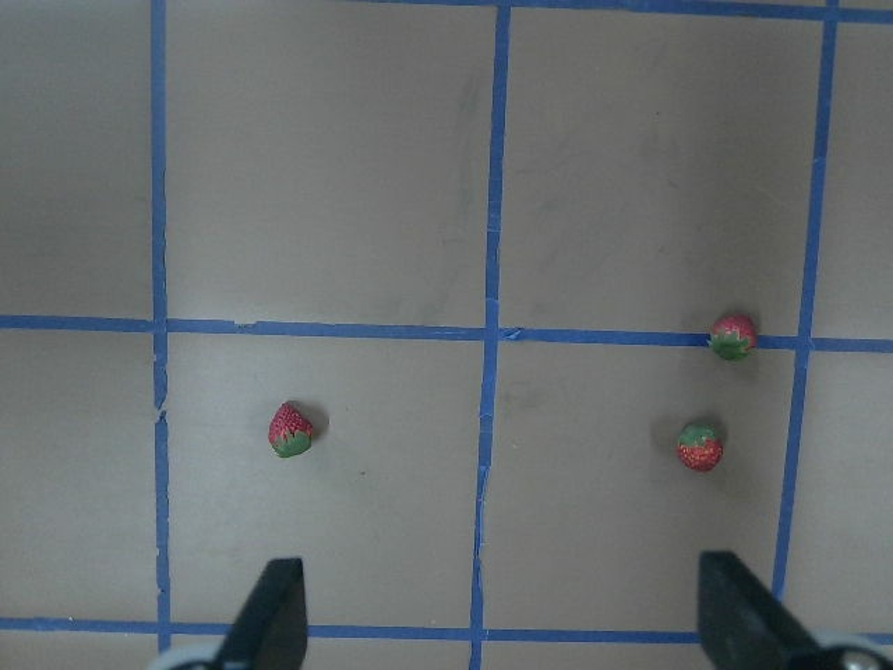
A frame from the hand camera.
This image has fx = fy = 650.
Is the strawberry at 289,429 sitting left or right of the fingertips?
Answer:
left
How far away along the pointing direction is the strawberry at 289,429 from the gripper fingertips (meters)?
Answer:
0.292 meters
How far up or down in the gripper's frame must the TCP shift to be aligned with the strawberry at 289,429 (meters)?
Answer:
0.038 meters down
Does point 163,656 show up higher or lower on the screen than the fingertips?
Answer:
lower
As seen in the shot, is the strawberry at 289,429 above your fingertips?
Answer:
yes
